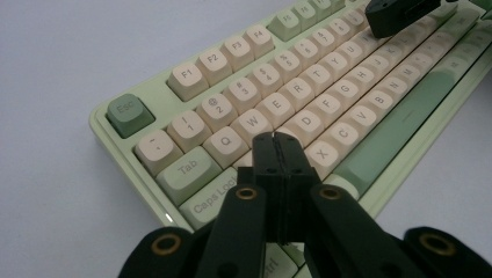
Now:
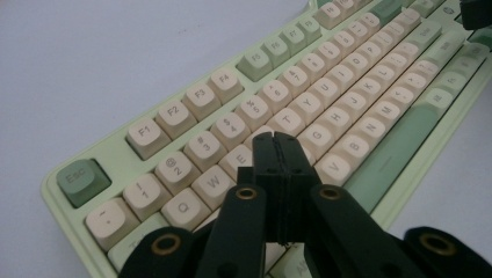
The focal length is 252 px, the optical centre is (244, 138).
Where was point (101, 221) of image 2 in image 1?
[151, 147]
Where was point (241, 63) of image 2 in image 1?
[272, 23]
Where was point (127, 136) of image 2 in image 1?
[168, 79]
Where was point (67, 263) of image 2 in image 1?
[109, 195]
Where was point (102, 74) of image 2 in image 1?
[131, 34]
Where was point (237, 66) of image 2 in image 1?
[267, 27]
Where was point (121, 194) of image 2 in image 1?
[166, 128]
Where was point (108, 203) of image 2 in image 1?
[157, 132]
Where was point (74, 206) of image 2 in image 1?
[122, 137]
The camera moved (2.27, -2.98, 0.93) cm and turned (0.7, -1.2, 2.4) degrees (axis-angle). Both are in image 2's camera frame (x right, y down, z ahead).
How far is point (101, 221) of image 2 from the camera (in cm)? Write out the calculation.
Match in image 1: (151, 147)
Lens distortion: small
Without the rotation = (151, 147) rotated by (-0.7, 1.2, -2.4) degrees = (157, 154)
Shift in y = 154 - 221 = -67 px
Pixels from centre = 154 - 138 = 16 px
Depth = (focal length * move down - pixels from centre * move ahead) / shift = (252 * (-2.98) - 16 * 0.93) / (-67) = (-750.96 - 14.88) / (-67) = -765.84 / (-67) = 11.4 cm
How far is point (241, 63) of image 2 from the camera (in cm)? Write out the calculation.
Match in image 1: (272, 23)
Lens distortion: small
Without the rotation = (272, 23) rotated by (-0.7, 1.2, -2.4) degrees = (272, 25)
Shift in y = 25 - 63 = -38 px
Pixels from centre = 25 - 138 = -113 px
Depth = (focal length * move down - pixels from centre * move ahead) / shift = (252 * (-2.98) - (-113) * 0.93) / (-38) = (-750.96 - (-105.09)) / (-38) = -645.87 / (-38) = 17.0 cm
